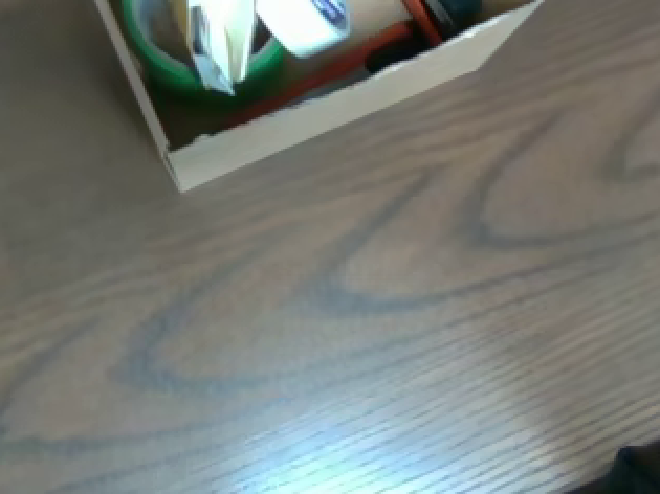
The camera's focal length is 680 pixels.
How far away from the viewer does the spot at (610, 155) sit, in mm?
421 millimeters
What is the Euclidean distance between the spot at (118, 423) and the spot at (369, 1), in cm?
28.6 centimeters
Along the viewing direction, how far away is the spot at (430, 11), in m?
0.385 meters
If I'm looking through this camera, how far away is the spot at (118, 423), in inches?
14.5 inches
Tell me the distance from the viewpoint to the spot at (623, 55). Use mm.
429 millimeters
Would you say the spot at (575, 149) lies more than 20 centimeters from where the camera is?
yep
